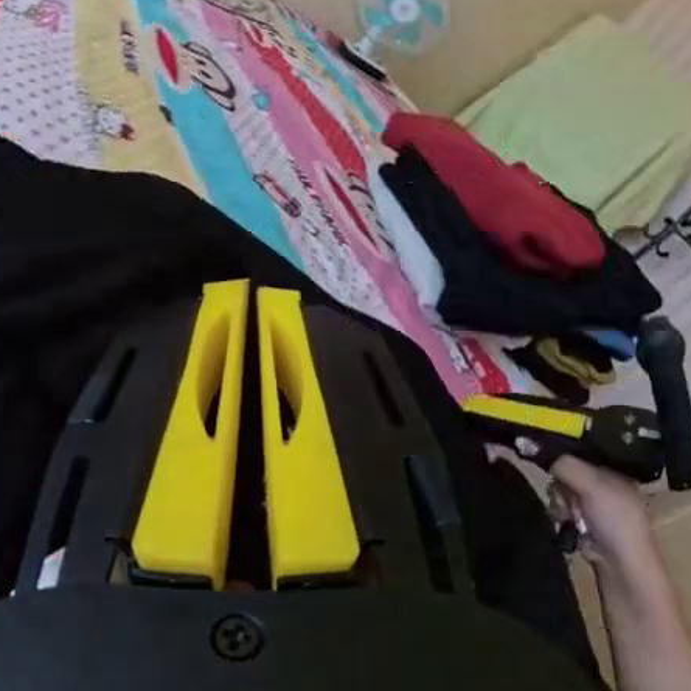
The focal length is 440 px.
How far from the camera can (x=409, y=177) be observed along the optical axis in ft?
2.244

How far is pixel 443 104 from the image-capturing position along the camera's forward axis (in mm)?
2196

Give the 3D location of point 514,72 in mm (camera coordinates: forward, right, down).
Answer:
(2130, 1031, -1495)

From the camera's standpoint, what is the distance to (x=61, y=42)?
37.8 centimetres

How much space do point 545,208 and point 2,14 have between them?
30.77 inches

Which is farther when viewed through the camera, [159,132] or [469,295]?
[469,295]

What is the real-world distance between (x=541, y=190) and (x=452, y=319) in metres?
0.255

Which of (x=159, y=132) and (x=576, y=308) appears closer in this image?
(x=159, y=132)

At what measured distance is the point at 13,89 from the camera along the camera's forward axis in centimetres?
29.3

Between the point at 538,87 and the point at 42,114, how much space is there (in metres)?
2.487

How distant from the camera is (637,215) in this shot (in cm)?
193.2

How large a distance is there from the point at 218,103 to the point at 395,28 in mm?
1232

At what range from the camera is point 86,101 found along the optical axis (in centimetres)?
36.1

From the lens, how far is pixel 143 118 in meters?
0.419

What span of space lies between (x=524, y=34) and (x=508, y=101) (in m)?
0.382

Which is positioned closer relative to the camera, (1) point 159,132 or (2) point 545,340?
(1) point 159,132

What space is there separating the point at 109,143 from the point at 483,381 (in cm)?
55.1

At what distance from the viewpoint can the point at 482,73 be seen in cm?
206.6

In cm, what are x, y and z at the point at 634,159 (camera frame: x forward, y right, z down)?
(179.9, 144.8, -83.7)

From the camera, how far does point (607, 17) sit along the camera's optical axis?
1.881 meters

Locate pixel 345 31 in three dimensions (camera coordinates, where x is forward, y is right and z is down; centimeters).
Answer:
(161.8, 5.3, -135.3)
